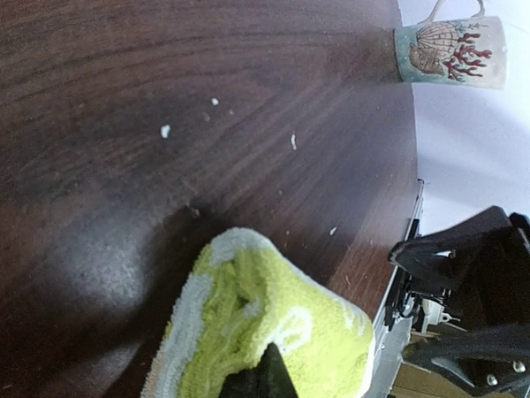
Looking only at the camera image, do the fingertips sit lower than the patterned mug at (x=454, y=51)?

Yes.

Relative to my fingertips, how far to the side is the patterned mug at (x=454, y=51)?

8.7 in right.

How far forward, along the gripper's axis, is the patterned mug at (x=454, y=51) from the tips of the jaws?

9.5 in.

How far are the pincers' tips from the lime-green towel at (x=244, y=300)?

1.3 in.

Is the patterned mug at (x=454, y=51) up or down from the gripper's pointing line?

Up.

